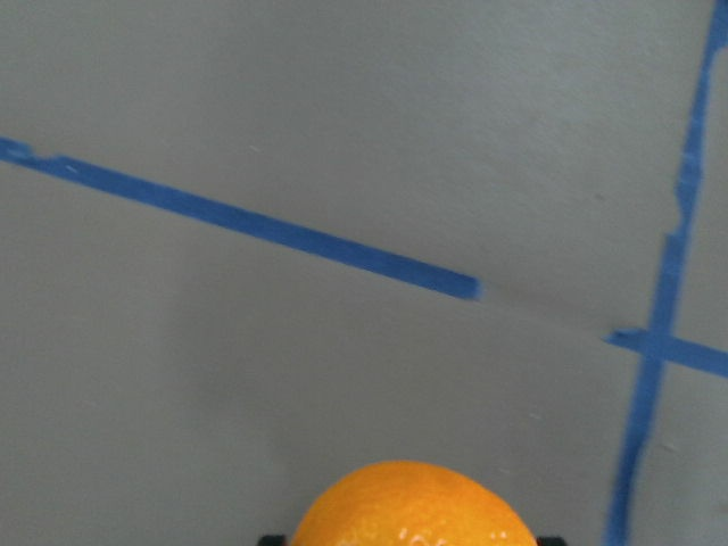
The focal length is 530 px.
| more remote of the surface at (564, 345) and the surface at (328, 495) | surface at (564, 345) |
| the surface at (428, 503) / the surface at (328, 495) distance (millimeters) | 36 |
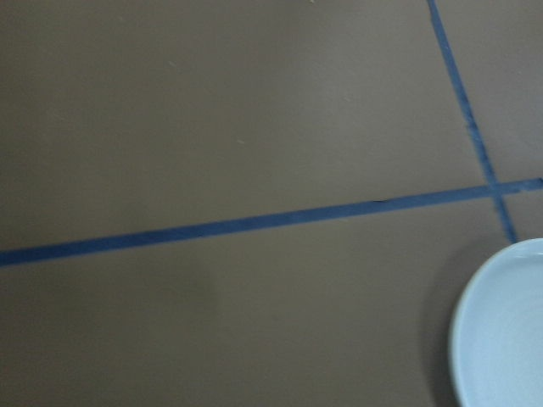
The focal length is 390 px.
| more remote of the surface at (452, 97) and the surface at (471, 338) | surface at (452, 97) |
| the surface at (311, 82) / the surface at (494, 207) distance (millimeters) | 180 |
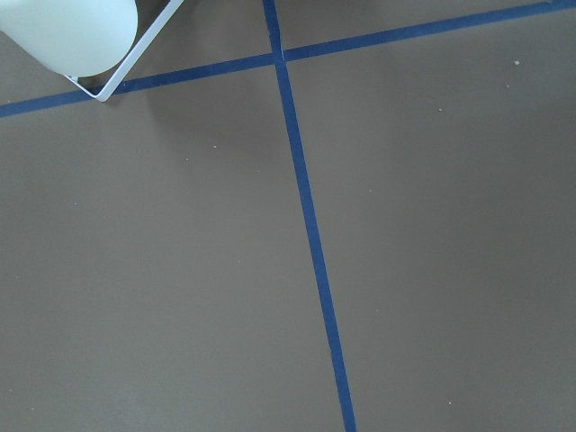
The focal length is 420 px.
| the surface at (38, 71) / the surface at (86, 148) distance (millimeters) | 76 |
